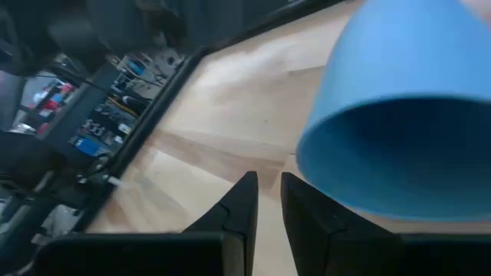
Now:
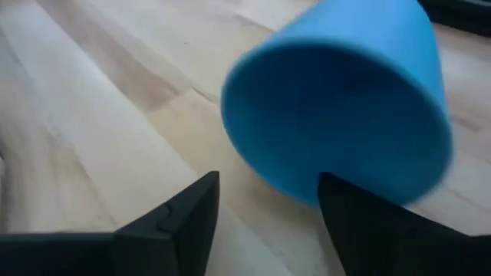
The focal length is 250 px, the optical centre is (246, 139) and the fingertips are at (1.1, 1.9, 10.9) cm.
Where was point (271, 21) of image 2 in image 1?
[319, 58]
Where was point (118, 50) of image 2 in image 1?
[222, 154]
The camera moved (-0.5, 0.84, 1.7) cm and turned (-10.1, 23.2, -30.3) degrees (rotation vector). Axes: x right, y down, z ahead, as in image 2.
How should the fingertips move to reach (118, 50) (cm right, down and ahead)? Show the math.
Match in image 1: (222, 154)
Lens distortion: small, but the point shifts too little to triangulate reliably
Depth ≈ 20.4 cm
Right of the camera ≈ -10.6 cm
Down from the camera ≈ -7.4 cm
Offset = (right, down, depth) − fingertips = (-10.6, -7.4, 20.4) − (1.1, 1.9, 10.9) = (-11.7, -9.3, 9.5) cm
Would closing now pinch that exact spot? no
